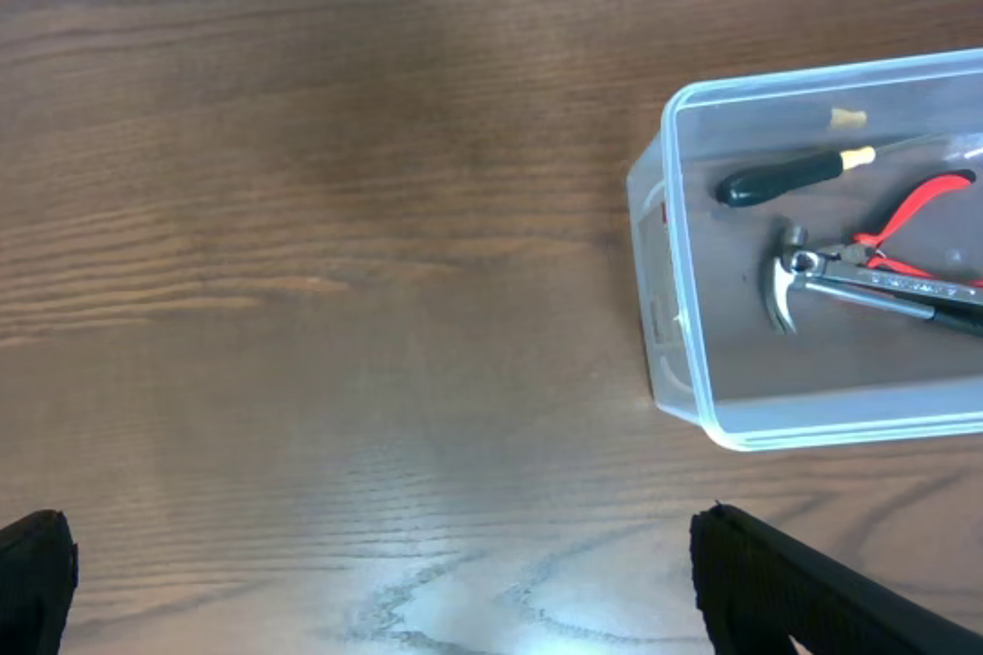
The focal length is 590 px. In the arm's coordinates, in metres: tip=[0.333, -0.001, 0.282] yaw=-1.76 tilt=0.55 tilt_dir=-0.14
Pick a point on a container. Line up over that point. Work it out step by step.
Container: pixel (872, 379)
Going straight down, the gripper lands at: (418, 423)
Offset right in the picture ≈ 0.295 m
Offset up in the picture ≈ 0.031 m
Picture right, in the arm's axes = (cos(yaw), sin(yaw)) = (cos(-1.76), sin(-1.76)) = (-0.188, -0.982)
Picture up, in the arm's axes = (-sin(yaw), cos(yaw)) = (0.982, -0.188)
Move = offset right · picture right + offset up · picture up = 0.295 · (-0.188, -0.982) + 0.031 · (0.982, -0.188) = (-0.025, -0.296) m
Target = tip + move = (0.333, -0.001) + (-0.025, -0.296) = (0.308, -0.297) m
Length of the move = √((-0.025)² + (-0.296)²) = 0.297 m
Lined up before moving (within 0.02 m)? 0.297 ≥ 0.02, so no
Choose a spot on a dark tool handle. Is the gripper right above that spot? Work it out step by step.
Dark tool handle: pixel (756, 184)
Going straight down, the gripper lands at: (418, 423)
Offset right in the picture ≈ 0.213 m
Offset up in the picture ≈ 0.153 m
Picture right, in the arm's axes = (cos(yaw), sin(yaw)) = (cos(-1.76), sin(-1.76)) = (-0.188, -0.982)
Picture up, in the arm's axes = (-sin(yaw), cos(yaw)) = (0.982, -0.188)
Move = offset right · picture right + offset up · picture up = 0.213 · (-0.188, -0.982) + 0.153 · (0.982, -0.188) = (0.110, -0.238) m
Target = tip + move = (0.333, -0.001) + (0.110, -0.238) = (0.443, -0.239) m
Length of the move = √(0.110² + (-0.238)²) = 0.262 m
Lined up (within 0.02 m)? 0.262 ≥ 0.02, so no
